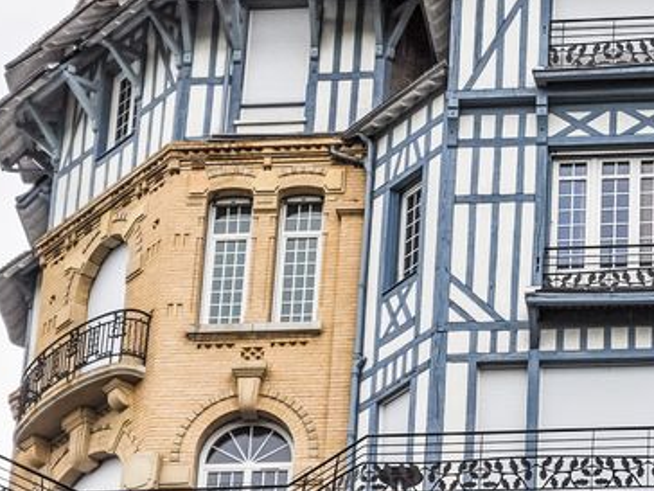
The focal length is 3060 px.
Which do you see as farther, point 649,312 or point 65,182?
point 65,182

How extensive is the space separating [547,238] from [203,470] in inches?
216

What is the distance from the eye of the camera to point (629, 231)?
127 feet

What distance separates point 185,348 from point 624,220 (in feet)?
20.2

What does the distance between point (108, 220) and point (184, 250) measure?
2.06 metres

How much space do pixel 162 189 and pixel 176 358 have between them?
2589 millimetres

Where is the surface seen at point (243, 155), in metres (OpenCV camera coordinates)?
(-1.13, -1.22, 41.71)

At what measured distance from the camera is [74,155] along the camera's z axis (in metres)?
44.8

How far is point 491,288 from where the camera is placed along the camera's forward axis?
127 feet

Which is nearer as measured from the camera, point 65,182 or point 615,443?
point 615,443

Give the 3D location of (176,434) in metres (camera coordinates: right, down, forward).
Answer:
(-1.94, 2.45, 40.12)

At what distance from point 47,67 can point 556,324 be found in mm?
10366

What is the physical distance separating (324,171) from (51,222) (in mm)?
5177

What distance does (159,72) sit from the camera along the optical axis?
43.1m

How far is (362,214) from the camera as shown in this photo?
41.1 meters

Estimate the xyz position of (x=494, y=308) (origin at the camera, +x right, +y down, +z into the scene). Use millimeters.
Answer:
(2109, 792, 38503)

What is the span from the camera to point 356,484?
123 feet

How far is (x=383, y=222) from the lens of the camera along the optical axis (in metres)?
40.5

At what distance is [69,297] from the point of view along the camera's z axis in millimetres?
42842

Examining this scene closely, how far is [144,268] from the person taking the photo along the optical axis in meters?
41.6
